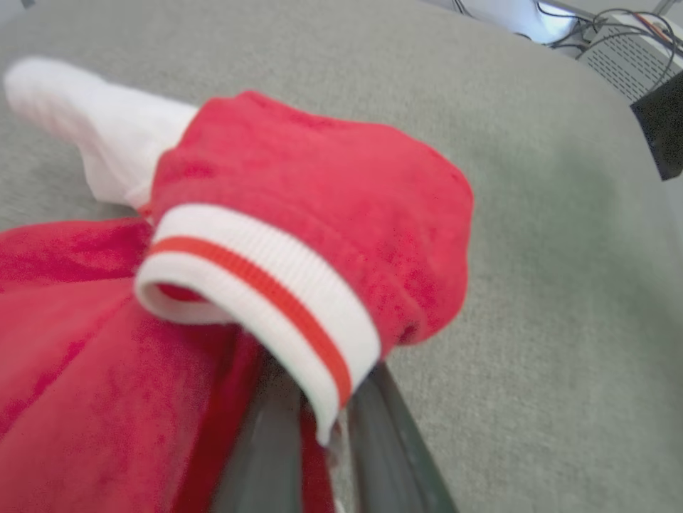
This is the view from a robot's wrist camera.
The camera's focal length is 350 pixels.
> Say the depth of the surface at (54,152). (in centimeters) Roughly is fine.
15 centimeters.
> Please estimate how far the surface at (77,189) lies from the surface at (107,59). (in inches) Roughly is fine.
4 inches.
